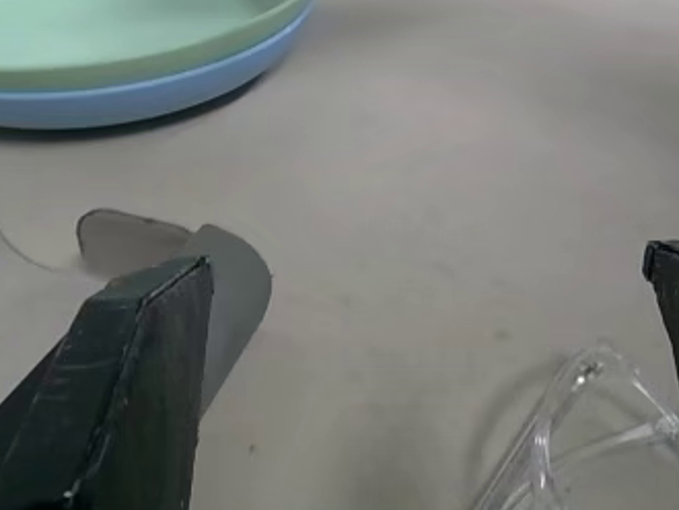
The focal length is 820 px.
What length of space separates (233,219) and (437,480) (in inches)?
3.98

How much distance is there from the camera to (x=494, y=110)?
0.280 metres

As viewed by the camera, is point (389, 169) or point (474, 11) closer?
point (389, 169)

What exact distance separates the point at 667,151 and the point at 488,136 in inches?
2.27

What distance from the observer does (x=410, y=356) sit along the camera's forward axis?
19.4 cm

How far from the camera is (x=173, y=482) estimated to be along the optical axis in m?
0.081

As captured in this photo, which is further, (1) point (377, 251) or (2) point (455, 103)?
(2) point (455, 103)

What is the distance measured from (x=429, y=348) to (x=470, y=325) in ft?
0.042

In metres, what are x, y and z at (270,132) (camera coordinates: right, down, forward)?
(-0.023, -0.041, 0.269)

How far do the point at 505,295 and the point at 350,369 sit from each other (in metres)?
0.046

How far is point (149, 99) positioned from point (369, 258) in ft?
0.305

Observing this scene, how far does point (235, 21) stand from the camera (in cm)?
33.5

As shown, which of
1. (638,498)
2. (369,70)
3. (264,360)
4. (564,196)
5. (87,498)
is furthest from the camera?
(369,70)

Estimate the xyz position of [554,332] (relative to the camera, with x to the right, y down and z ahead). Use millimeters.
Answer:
(52, 18, 197)

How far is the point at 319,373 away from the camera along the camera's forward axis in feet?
0.626

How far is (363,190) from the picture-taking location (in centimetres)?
24.5

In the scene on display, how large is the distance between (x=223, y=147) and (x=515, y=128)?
98 mm

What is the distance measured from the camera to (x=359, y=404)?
18.4 cm

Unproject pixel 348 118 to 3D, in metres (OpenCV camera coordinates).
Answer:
(0.003, -0.047, 0.276)

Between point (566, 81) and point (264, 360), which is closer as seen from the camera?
point (264, 360)

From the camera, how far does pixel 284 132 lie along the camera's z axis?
10.58 inches

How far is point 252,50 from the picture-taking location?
0.910 ft

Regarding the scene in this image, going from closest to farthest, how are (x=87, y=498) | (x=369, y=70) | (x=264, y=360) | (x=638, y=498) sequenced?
(x=87, y=498), (x=638, y=498), (x=264, y=360), (x=369, y=70)
